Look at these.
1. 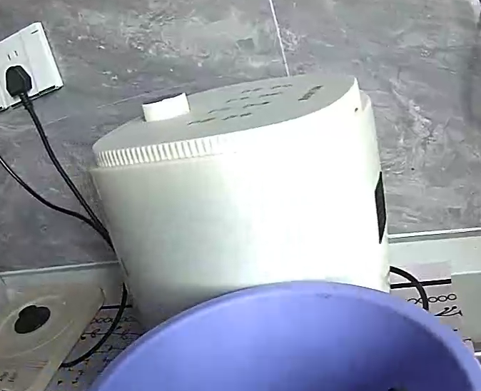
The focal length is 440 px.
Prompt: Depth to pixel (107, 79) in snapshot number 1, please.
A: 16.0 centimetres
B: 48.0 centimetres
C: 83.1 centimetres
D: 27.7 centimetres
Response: B

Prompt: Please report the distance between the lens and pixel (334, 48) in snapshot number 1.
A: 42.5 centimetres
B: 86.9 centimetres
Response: A

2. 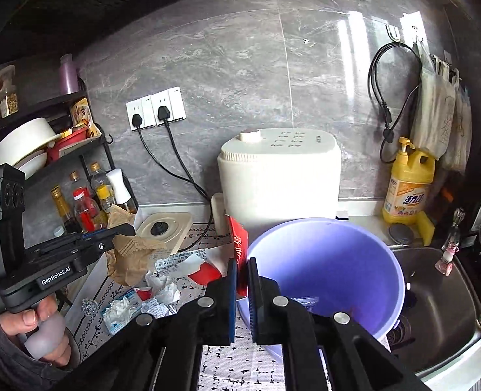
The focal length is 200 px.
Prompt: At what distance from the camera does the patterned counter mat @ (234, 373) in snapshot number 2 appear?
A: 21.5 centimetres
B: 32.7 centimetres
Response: A

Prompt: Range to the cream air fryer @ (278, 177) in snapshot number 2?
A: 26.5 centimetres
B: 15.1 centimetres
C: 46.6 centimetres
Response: A

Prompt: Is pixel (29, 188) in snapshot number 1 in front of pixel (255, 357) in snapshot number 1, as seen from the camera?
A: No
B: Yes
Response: A

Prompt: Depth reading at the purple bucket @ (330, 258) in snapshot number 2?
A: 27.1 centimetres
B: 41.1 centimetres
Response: A

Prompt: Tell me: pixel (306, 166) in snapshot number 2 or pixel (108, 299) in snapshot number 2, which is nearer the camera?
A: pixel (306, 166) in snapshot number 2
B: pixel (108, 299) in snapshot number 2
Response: A

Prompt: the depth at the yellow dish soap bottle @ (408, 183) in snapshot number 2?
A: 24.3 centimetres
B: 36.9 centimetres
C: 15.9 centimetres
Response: B

